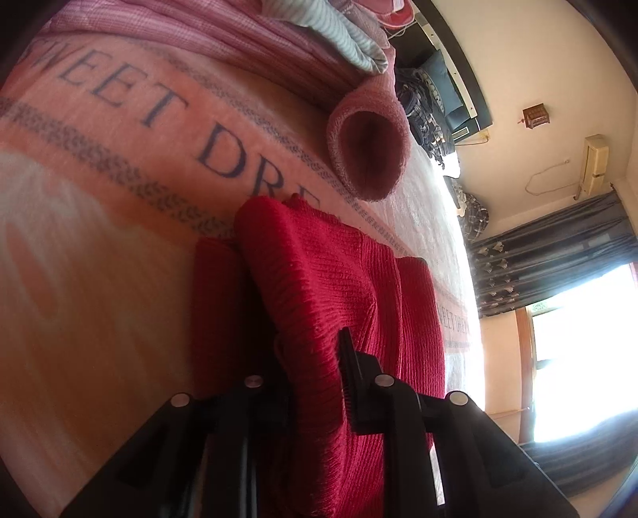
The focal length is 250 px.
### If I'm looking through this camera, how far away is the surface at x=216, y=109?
0.136 metres.

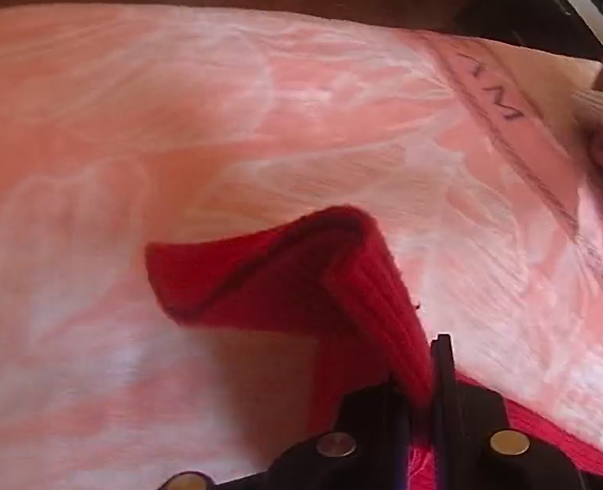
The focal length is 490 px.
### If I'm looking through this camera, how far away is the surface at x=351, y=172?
0.250 metres.

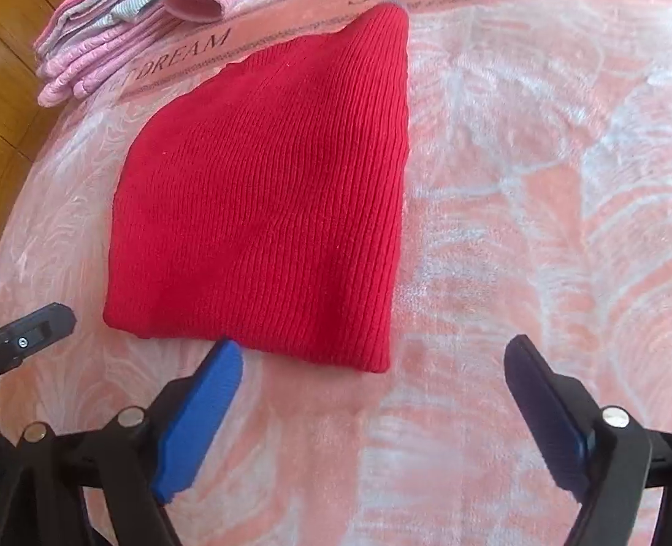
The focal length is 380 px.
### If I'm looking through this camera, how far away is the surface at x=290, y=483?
0.174 metres.

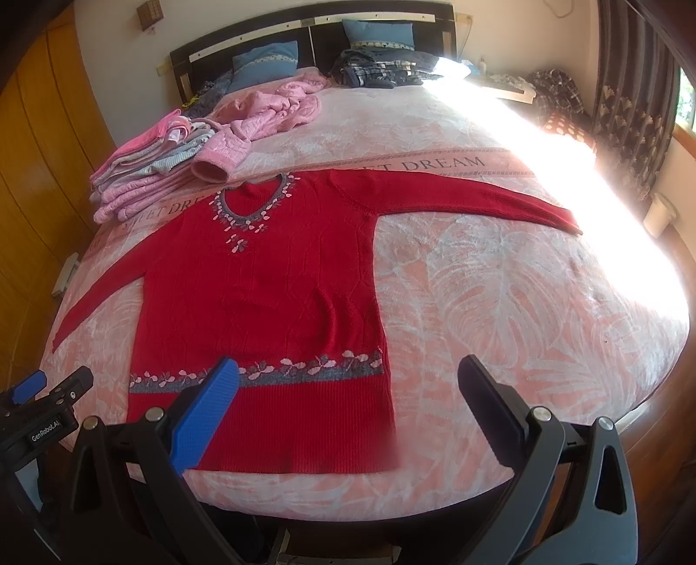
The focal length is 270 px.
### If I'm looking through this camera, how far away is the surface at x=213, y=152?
0.559 metres.

